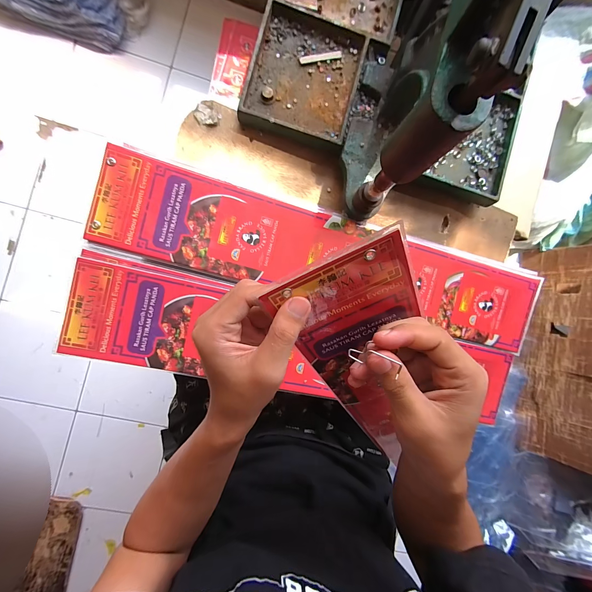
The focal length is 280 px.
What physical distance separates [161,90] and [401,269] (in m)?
1.299

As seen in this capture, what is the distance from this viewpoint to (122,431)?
101.8cm

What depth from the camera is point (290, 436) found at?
1.276ft

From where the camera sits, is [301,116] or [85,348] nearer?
[85,348]

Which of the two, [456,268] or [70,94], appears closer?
[456,268]

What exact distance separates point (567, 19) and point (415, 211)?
37.10 inches

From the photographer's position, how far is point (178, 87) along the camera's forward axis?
1086 mm

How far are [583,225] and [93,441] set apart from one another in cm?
205.1

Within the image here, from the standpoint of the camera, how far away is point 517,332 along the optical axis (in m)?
0.387

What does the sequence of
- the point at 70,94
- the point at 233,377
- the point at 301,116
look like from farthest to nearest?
1. the point at 70,94
2. the point at 301,116
3. the point at 233,377

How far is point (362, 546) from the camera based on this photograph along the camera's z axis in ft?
0.858

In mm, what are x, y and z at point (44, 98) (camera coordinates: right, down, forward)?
(-933, -733, 1067)

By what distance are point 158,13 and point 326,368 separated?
1526 millimetres

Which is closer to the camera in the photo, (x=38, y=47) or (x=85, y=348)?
(x=85, y=348)

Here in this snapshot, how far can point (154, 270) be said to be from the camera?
1.062 ft

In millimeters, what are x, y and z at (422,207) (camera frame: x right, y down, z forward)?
(179, -123, 390)

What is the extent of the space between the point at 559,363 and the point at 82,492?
74.08 inches

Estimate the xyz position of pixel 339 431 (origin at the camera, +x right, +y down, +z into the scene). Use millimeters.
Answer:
(69, 217, 435)

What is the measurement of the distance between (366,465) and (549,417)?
1163mm

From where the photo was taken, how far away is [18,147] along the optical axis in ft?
3.316

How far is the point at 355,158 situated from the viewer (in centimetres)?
34.2

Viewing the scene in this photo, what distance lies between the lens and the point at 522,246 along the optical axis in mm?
1177

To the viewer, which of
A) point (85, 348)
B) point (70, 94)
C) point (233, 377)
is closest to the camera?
point (233, 377)
